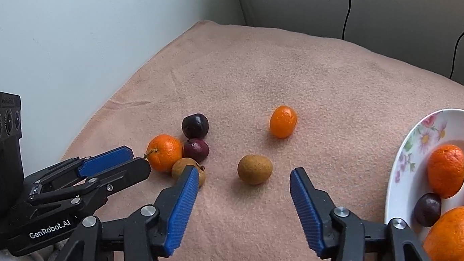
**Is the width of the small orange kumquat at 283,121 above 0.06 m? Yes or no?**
No

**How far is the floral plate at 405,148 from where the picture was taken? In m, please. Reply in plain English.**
Depth: 0.114 m.

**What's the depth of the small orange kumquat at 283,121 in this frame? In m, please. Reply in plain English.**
I'd estimate 0.174 m.

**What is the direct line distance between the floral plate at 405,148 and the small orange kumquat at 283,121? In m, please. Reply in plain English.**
Estimated: 0.104 m.

